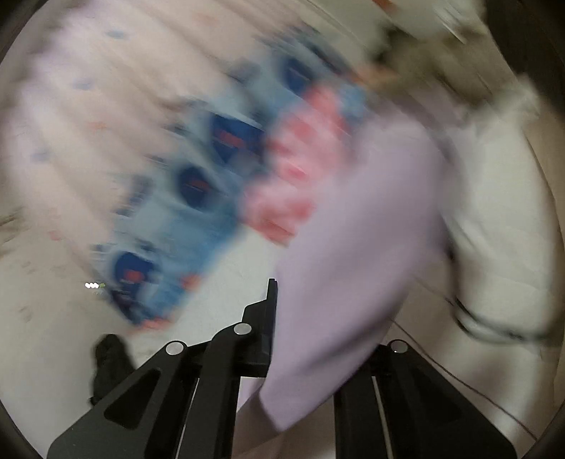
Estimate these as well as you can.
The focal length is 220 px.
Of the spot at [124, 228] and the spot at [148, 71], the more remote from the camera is the spot at [124, 228].
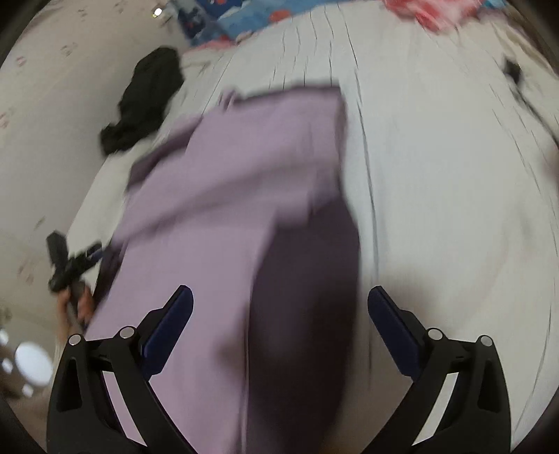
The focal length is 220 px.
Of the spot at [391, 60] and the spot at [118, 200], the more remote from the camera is the spot at [118, 200].
